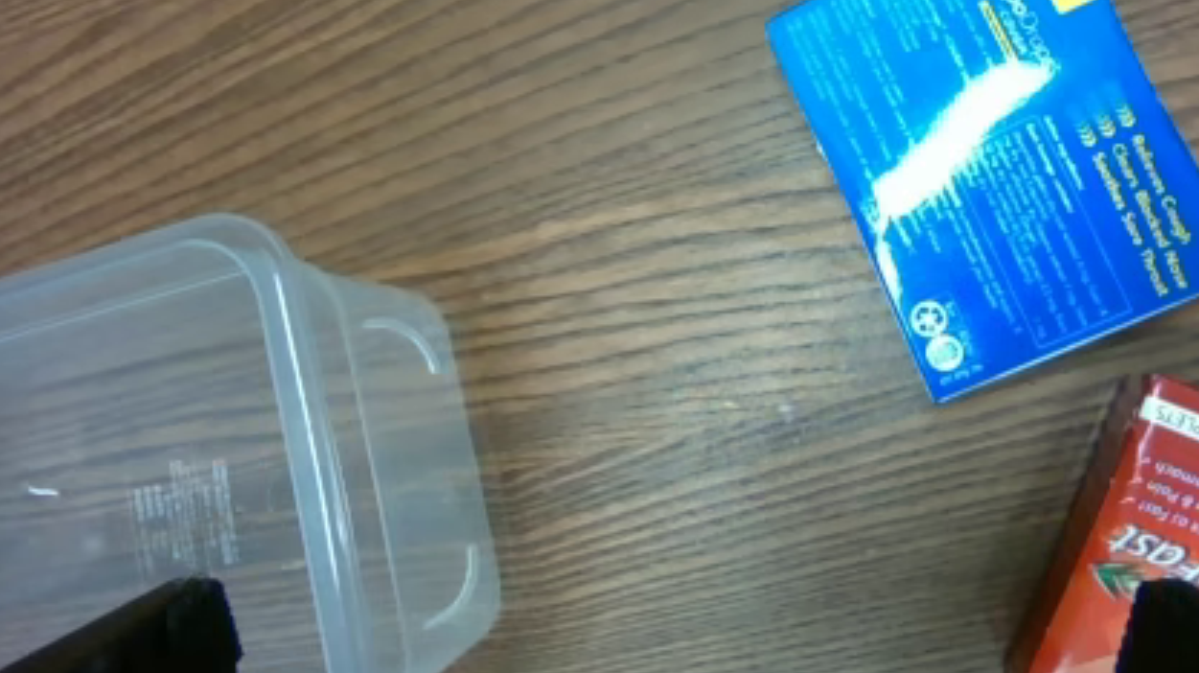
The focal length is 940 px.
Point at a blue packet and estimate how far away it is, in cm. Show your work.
Position in the image: (1048, 231)
Opposite edges: (859, 222), (1144, 79)
Apparent size = sqrt((1144 - 859)^2 + (222 - 79)^2) = 319 px
Real size ≈ 7.7 cm
Distance from the camera = focal length * real size / apparent size = 940 * 7.7 / 319 = 22.7 cm
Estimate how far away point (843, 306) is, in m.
0.272
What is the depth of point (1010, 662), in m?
0.248
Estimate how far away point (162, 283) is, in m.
0.231
